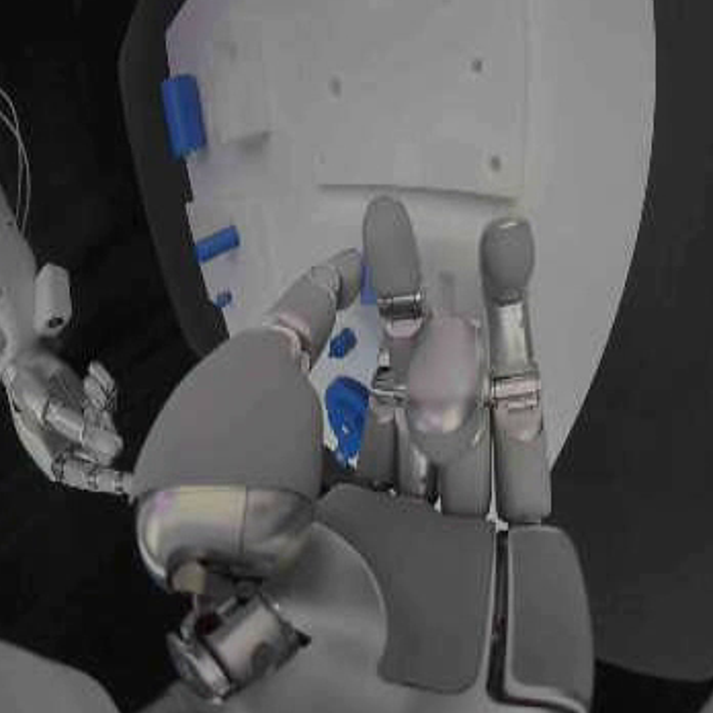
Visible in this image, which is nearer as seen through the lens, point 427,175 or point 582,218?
point 582,218

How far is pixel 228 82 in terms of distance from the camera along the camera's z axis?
12.8cm

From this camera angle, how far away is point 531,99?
66mm

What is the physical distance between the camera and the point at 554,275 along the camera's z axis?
0.303 feet

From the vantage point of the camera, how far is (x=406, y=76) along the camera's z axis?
87mm

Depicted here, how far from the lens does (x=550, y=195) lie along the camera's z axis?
0.08 m

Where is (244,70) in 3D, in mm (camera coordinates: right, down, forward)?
(-68, -138, 123)

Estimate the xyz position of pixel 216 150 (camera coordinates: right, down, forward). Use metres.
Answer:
(-0.118, -0.137, 0.189)

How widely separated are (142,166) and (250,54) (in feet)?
1.34

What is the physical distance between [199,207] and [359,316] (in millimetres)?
205

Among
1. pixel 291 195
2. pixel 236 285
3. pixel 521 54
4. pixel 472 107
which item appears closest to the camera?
pixel 521 54

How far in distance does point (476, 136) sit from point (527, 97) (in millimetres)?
23

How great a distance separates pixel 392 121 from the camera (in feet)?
0.33

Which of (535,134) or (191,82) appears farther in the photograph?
(191,82)

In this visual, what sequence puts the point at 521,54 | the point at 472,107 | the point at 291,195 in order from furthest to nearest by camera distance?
the point at 291,195
the point at 472,107
the point at 521,54

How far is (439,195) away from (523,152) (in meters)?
0.04

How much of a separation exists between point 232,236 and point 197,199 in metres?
0.09

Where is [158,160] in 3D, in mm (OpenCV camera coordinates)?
(-287, -222, 297)

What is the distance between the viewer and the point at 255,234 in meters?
0.20

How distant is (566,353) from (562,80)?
0.09m

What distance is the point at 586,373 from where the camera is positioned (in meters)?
0.10

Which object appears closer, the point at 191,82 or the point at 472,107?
the point at 472,107

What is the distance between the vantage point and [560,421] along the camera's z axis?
4.64 inches
